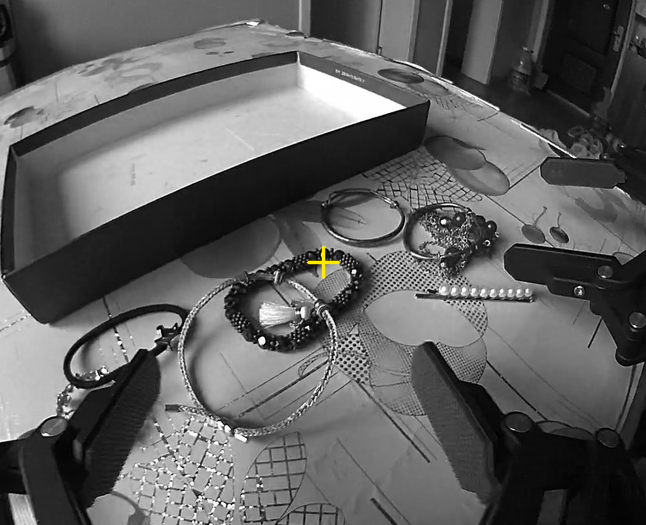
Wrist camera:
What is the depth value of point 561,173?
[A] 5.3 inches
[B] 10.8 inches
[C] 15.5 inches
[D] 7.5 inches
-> [D]
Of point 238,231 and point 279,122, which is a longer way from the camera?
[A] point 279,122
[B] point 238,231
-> [A]
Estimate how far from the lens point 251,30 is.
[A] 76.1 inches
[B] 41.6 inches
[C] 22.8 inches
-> [C]
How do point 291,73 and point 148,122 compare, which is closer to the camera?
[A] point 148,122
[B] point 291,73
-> [A]
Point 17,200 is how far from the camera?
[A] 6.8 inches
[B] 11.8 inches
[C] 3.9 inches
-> [A]
